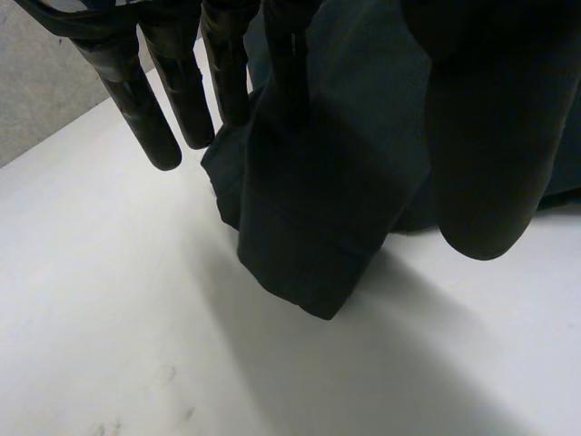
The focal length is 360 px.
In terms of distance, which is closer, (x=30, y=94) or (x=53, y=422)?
(x=53, y=422)

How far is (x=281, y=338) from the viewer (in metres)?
0.180

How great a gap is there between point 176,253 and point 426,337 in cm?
16.4

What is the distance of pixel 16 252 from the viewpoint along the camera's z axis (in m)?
0.338

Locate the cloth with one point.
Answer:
(327,200)

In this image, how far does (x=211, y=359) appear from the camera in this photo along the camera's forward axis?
184 mm

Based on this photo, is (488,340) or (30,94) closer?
(488,340)

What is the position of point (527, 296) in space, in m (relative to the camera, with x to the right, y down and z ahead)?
(0.108, 0.034, 0.161)

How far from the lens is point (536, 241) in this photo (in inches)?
6.97

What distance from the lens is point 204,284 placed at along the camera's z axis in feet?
0.709

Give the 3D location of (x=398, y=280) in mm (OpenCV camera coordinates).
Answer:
(55, 30, 182)

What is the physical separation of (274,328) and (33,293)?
21.5cm

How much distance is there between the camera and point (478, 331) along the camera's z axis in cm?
15.8

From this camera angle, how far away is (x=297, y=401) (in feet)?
0.525

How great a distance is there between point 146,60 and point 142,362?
567mm

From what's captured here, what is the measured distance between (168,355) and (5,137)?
569 mm

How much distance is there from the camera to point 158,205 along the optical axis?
0.292 metres

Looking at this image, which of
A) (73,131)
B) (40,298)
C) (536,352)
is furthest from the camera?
(73,131)
